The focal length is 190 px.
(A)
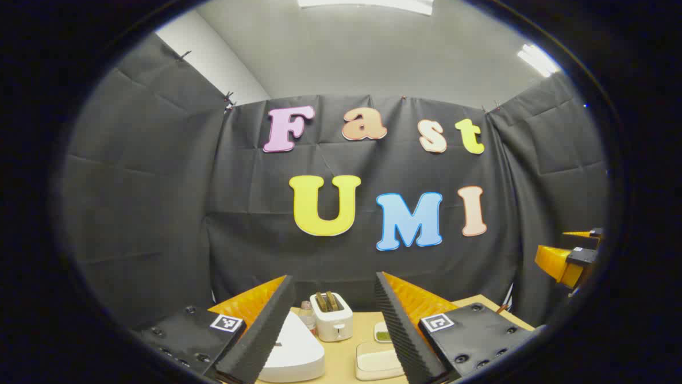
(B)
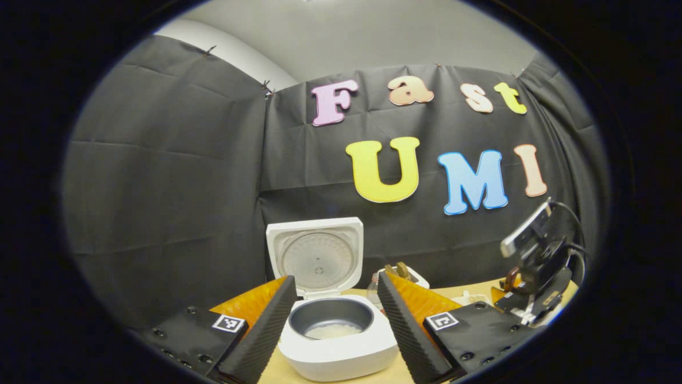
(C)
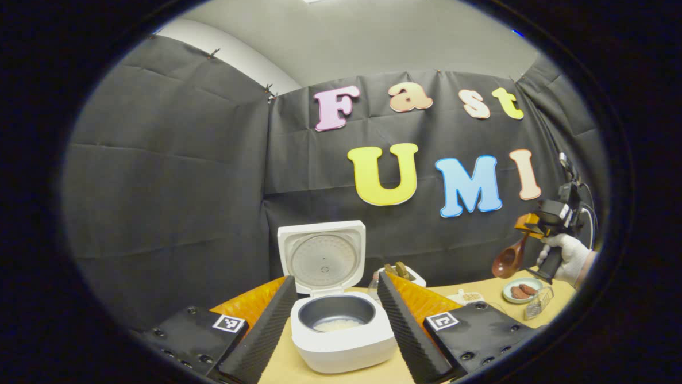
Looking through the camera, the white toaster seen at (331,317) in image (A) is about 0.506m away.
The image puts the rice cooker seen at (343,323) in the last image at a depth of 0.450m.
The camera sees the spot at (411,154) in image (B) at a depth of 0.819m.
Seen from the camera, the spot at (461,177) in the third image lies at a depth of 0.788m.
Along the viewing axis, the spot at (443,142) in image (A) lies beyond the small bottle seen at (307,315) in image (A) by 0.477m.
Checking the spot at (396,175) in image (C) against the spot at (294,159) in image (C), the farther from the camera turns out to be the spot at (294,159) in image (C).
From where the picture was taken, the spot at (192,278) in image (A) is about 0.673m away.
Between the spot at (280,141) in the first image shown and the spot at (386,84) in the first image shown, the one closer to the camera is the spot at (280,141) in the first image shown.
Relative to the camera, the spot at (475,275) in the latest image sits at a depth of 0.702m.
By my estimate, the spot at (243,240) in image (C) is 0.888m from the camera.
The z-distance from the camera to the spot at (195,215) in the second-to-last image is 0.634m.
